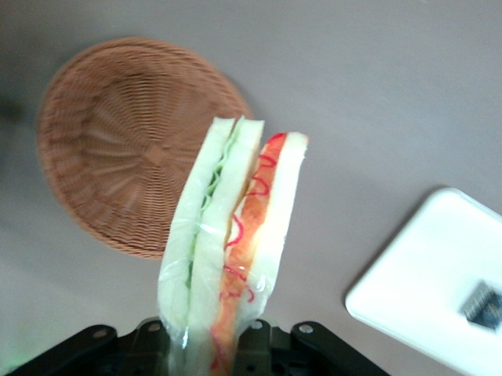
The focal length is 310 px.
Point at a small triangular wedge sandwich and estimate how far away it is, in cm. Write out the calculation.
Pixel: (230, 221)
Edges: (169, 236), (279, 263)
Size in pixels = √((279 - 169)² + (263 - 236)²) = 113 px
Actual size ≈ 4.3 cm
Depth = focal length × actual size / size in pixels = 310 × 4.3 / 113 = 11.8 cm
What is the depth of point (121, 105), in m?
0.412
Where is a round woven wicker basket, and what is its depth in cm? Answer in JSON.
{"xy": [129, 109], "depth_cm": 41.3}
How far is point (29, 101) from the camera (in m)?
0.426
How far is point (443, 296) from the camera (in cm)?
51.8
